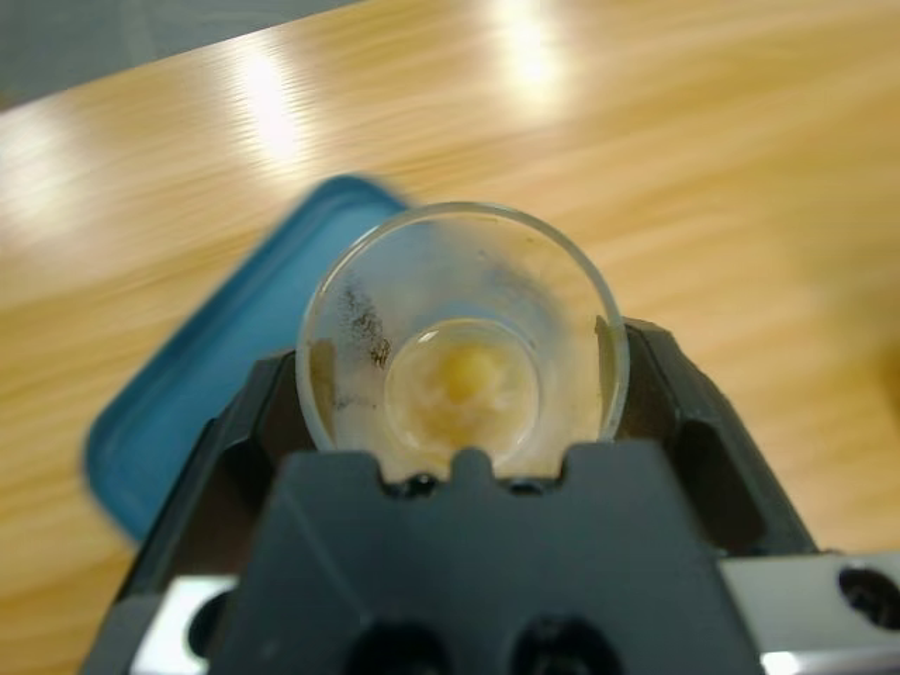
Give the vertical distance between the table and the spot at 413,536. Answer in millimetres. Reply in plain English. Its height is 179 mm.
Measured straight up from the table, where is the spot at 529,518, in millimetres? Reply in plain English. It's 179 mm up.
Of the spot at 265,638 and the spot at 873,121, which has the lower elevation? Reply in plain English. It's the spot at 873,121.
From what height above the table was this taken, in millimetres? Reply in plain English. The camera is at 230 mm.
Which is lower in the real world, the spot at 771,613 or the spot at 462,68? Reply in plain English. It's the spot at 462,68.
